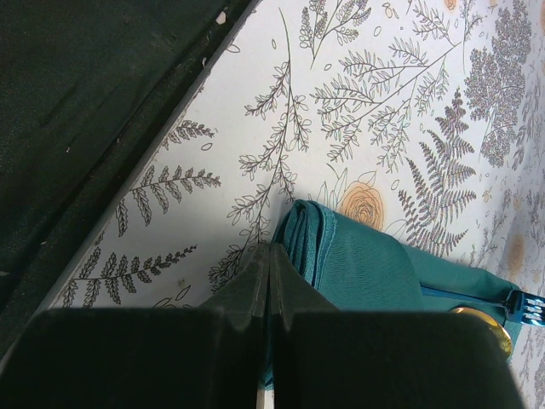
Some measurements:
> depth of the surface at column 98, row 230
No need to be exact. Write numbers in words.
one hundred fifteen millimetres
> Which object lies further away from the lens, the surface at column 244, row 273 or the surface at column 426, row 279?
the surface at column 426, row 279
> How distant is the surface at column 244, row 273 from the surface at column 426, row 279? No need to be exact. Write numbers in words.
one hundred fifty millimetres
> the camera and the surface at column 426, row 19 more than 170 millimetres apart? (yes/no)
yes
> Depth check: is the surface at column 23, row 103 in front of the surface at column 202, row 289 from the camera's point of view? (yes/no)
yes
